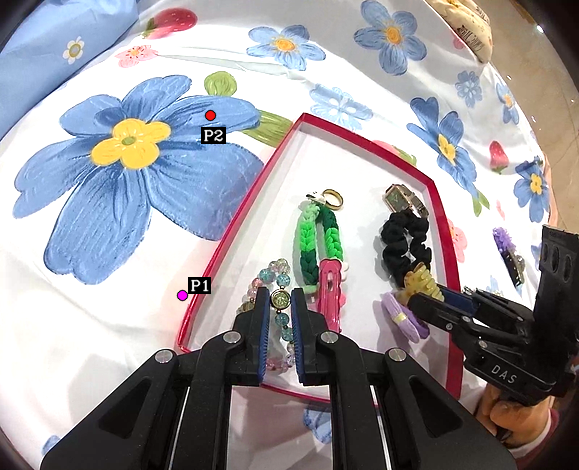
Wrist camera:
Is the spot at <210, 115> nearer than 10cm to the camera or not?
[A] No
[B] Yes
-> [A] No
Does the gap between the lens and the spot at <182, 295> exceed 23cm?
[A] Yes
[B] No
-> [B] No
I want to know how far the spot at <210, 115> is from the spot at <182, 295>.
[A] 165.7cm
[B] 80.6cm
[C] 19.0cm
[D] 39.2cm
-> [C] 19.0cm
